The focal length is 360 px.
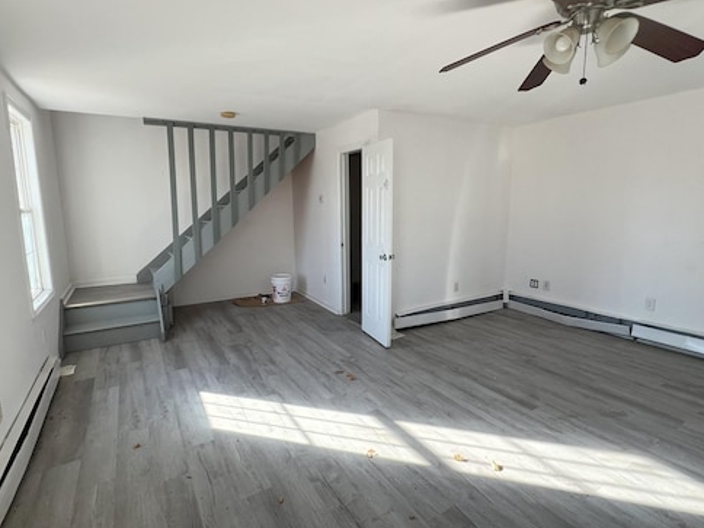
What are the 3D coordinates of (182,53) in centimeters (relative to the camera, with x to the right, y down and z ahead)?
(-107, -133, 221)

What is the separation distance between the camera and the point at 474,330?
4252 mm

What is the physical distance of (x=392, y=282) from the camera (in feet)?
12.5

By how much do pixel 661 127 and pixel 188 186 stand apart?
5.55m

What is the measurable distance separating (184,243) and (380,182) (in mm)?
2619

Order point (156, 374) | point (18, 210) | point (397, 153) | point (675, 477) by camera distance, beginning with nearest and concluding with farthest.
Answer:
point (675, 477) < point (18, 210) < point (156, 374) < point (397, 153)

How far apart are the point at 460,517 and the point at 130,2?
9.53ft

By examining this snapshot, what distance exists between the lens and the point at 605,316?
411cm

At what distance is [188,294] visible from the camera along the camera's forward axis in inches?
209

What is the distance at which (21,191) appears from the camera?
2993mm

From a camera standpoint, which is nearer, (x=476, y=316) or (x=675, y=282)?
(x=675, y=282)

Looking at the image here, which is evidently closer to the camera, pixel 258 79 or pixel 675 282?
pixel 258 79

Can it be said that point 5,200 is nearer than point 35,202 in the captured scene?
Yes

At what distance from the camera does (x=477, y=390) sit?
2.92 metres

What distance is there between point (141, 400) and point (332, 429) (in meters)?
1.54

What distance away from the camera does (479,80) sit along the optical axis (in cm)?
287

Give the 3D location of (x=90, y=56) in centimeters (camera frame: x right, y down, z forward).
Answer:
(-168, -134, 223)

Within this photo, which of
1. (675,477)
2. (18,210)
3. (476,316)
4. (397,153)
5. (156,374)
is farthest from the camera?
(476,316)

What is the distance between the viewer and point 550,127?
176 inches

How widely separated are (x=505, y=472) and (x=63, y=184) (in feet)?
17.7

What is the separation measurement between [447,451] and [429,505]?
432 millimetres

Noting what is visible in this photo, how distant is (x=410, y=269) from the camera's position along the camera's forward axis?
426 cm

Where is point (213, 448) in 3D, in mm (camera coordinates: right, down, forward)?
(-864, 1140, 2222)
